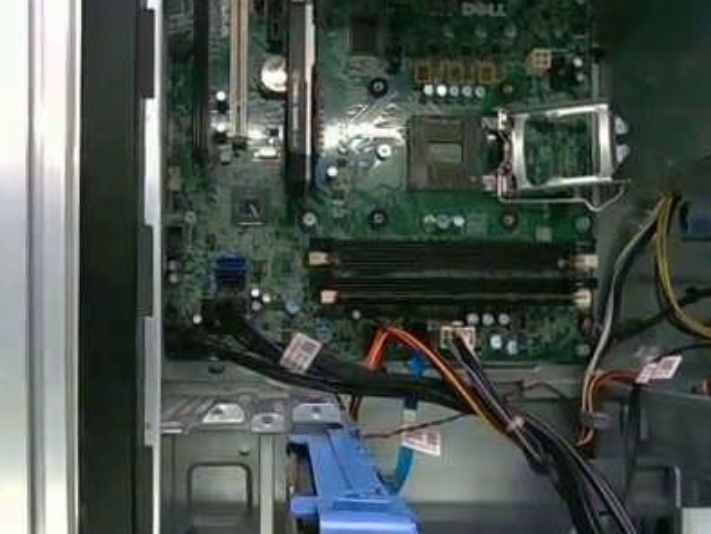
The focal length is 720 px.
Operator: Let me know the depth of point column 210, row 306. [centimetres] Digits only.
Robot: 38.4
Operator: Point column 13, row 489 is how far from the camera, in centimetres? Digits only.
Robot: 39.1
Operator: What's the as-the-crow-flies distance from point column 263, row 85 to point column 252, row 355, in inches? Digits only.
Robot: 6.2
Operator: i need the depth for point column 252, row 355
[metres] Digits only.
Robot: 0.343
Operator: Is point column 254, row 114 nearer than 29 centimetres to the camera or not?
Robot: No.
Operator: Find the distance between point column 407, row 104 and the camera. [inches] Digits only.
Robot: 16.6
